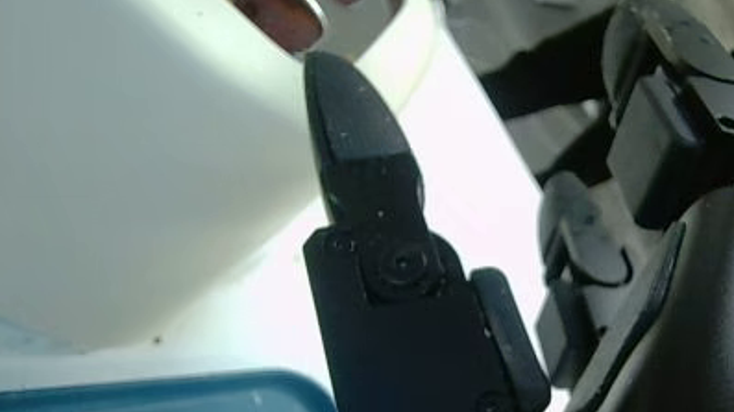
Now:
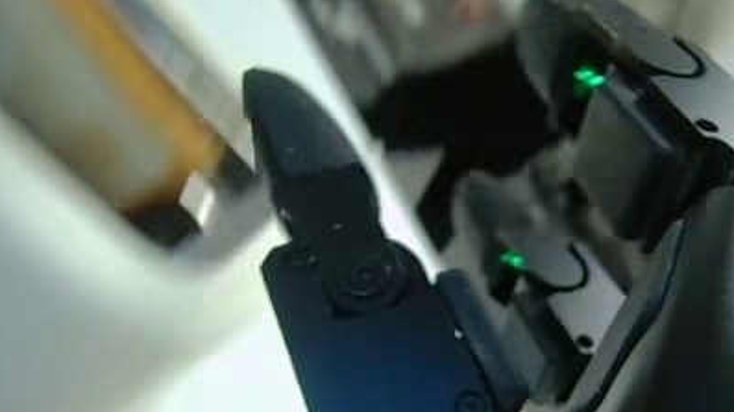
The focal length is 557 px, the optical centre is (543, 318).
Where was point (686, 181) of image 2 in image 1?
on the gripper
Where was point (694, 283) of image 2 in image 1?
on the gripper
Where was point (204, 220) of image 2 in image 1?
[328, 16]
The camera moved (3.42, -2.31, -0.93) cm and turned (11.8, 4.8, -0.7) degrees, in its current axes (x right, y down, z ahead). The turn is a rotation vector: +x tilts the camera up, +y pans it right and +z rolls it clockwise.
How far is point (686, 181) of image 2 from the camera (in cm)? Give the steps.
In image 1: it moves with the camera, so can't triangulate
Estimated depth ≈ 9.6 cm
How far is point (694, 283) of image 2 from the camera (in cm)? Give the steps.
In image 1: it moves with the camera, so can't triangulate
Estimated depth ≈ 6.8 cm
